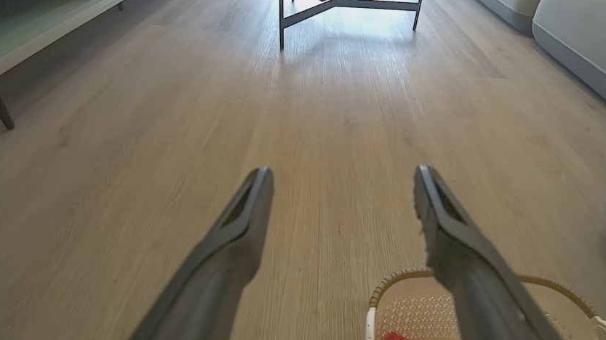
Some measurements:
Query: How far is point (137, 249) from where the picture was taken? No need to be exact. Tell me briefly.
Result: It's roughly 71 centimetres from the lens.
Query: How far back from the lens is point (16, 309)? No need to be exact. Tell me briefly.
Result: It's 63 centimetres away.
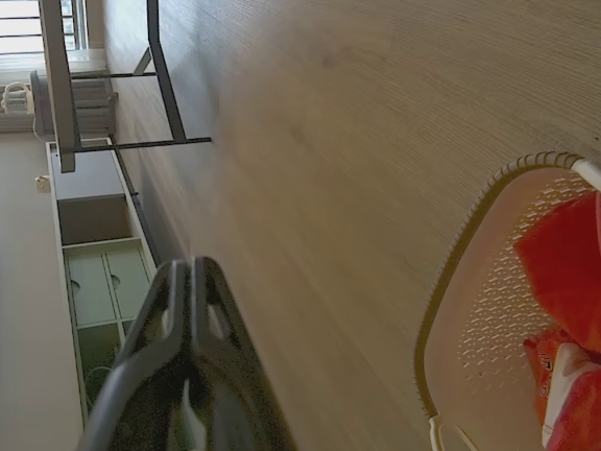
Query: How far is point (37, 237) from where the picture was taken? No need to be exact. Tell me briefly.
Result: It's roughly 244 centimetres from the lens.
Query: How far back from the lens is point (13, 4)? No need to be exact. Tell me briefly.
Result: It's 313 centimetres away.
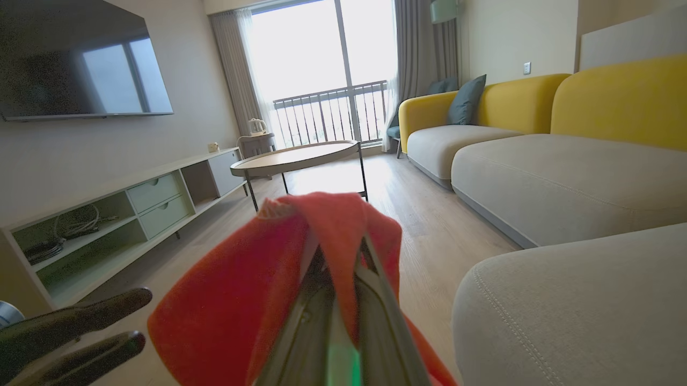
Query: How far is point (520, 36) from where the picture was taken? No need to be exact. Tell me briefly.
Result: It's roughly 206 centimetres from the lens.
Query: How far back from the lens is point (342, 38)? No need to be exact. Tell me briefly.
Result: It's 341 centimetres away.
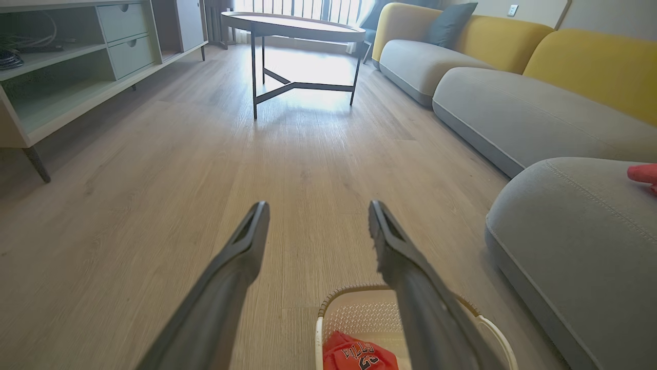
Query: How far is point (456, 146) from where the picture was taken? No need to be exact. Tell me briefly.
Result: It's roughly 137 centimetres from the lens.
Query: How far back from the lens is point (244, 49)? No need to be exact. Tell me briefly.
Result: It's 288 centimetres away.
